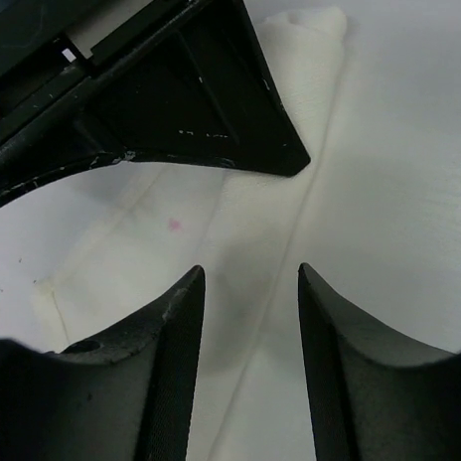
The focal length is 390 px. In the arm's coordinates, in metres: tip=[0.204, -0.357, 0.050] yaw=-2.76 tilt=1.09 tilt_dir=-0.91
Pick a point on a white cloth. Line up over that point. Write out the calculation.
White cloth: at (184, 217)
Going straight down, the gripper lands at: (289, 273)
Gap right in the picture ≈ -0.061 m
Gap up in the picture ≈ 0.032 m
Picture right, in the arm's axes = (cos(yaw), sin(yaw)) = (cos(-2.76), sin(-2.76)) = (-0.928, -0.372)
Picture up, in the arm's axes = (-sin(yaw), cos(yaw)) = (0.372, -0.928)
Move = gap right * picture right + gap up * picture up = -0.061 * (-0.928, -0.372) + 0.032 * (0.372, -0.928) = (0.069, -0.007) m
Goal = tip + move = (0.204, -0.357) + (0.069, -0.007) = (0.273, -0.364) m
Distance to move = sqrt(0.069^2 + (-0.007)^2) = 0.069 m
Lined up before the move (within 0.02 m)? 0.069 >= 0.02, so no
